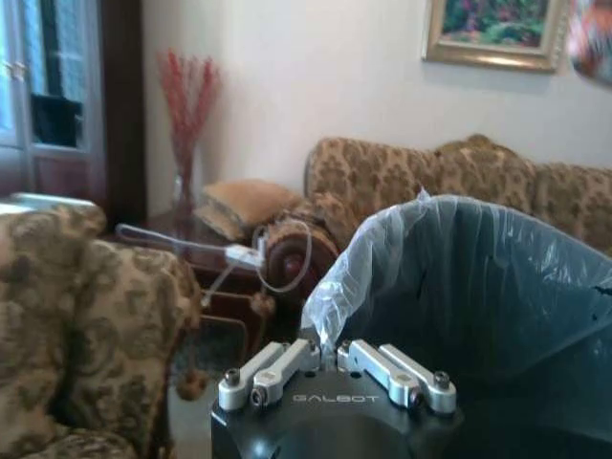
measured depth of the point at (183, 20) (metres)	2.0
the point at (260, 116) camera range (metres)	2.0
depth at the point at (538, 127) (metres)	2.0
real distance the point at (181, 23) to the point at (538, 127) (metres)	2.3
